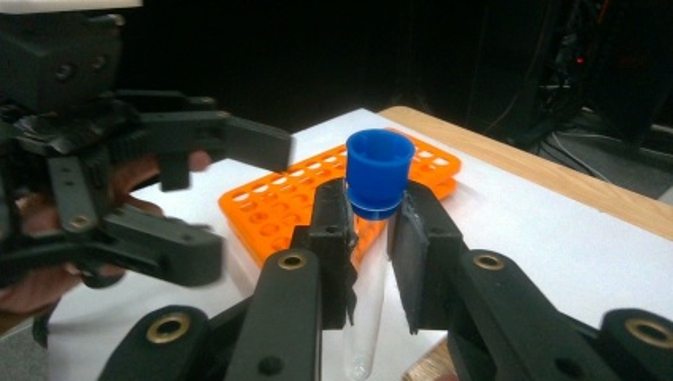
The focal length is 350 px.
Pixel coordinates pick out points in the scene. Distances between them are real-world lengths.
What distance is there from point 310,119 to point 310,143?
34.82 inches

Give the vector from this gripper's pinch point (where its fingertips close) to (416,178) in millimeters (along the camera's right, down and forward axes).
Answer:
(75, -18, 246)

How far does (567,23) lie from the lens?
5.478 ft

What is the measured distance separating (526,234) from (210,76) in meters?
0.983

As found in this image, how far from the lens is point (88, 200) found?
12.4 centimetres

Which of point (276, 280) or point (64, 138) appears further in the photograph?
point (64, 138)

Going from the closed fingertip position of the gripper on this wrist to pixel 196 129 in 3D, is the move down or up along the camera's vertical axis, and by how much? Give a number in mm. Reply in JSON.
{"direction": "up", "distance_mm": 39}

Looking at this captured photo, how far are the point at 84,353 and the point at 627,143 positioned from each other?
185.2 cm

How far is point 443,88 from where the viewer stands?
1538 millimetres

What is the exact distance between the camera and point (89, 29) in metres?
0.161

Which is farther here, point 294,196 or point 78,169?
point 294,196

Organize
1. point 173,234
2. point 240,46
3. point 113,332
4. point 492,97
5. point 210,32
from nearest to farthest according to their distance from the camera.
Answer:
point 173,234 < point 113,332 < point 210,32 < point 240,46 < point 492,97

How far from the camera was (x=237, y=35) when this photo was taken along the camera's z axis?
3.466 feet

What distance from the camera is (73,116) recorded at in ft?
0.526

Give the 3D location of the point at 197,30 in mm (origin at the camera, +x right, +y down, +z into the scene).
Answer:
(-390, -448, 966)

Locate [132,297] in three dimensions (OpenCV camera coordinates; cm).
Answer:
(-18.8, 9.9, 31.6)

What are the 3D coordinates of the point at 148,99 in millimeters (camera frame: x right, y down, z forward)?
(-106, -51, 193)

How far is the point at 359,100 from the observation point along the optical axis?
1.550m

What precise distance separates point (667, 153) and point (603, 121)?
0.286 meters

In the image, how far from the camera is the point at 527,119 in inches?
58.15

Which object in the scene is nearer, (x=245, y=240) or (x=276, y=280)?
(x=276, y=280)

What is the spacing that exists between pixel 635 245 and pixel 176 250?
0.399 metres

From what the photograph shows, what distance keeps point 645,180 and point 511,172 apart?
4.634ft

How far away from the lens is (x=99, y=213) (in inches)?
4.84

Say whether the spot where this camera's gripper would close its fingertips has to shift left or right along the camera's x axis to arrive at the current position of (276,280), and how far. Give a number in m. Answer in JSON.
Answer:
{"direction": "left", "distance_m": 0.019}

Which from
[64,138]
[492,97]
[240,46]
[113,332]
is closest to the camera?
[64,138]

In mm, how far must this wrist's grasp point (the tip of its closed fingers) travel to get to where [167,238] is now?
65
